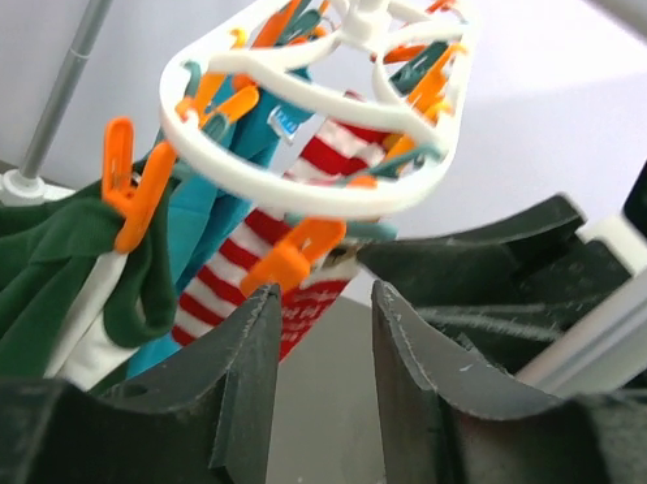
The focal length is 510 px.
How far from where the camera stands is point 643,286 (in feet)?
0.47

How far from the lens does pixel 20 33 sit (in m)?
0.64

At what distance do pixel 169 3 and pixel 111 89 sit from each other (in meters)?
0.15

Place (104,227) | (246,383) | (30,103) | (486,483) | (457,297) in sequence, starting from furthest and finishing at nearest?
(30,103)
(457,297)
(104,227)
(246,383)
(486,483)

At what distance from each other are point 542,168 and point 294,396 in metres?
0.58

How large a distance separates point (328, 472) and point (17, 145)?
0.65 metres

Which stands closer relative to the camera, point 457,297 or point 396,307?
point 396,307

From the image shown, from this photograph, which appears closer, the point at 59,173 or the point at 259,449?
the point at 259,449

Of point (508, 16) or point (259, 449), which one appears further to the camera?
point (508, 16)

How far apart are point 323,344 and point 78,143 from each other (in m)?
0.51

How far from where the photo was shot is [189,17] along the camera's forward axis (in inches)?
26.02

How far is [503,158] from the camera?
0.88 meters

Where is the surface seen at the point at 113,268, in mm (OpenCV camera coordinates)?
(-89, 11, 215)

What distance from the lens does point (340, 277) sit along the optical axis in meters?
0.26

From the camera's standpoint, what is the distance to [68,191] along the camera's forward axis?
0.75 m

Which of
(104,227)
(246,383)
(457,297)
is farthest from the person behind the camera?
(457,297)

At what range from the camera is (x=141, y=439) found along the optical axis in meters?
0.05

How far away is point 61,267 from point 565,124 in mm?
853

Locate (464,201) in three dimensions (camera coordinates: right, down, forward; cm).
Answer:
(25.9, -7.6, 93.5)

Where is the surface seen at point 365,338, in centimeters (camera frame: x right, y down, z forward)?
(8.0, 18.5, 98.0)

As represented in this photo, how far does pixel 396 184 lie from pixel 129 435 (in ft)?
0.52

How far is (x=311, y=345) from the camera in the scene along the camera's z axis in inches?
34.42

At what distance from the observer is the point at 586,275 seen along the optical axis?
0.24 metres
